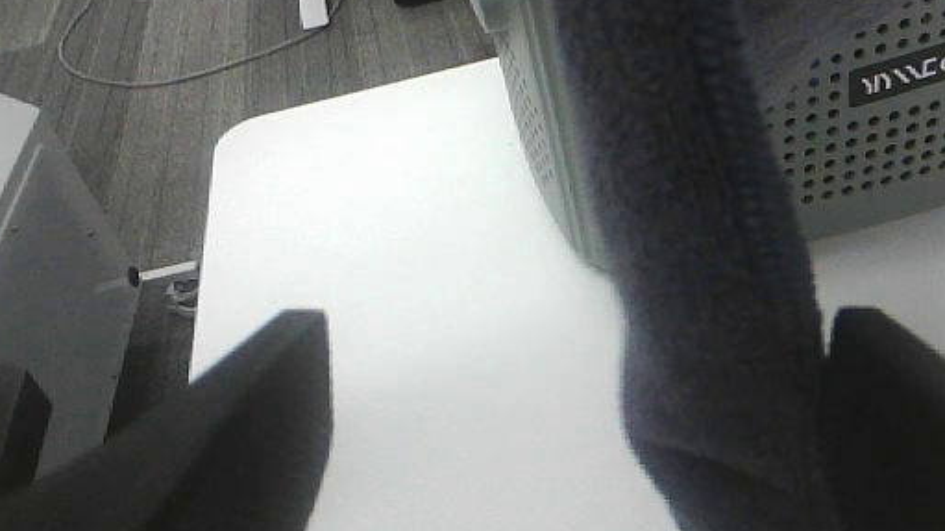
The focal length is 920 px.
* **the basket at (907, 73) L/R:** right
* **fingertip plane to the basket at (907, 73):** 312 millimeters
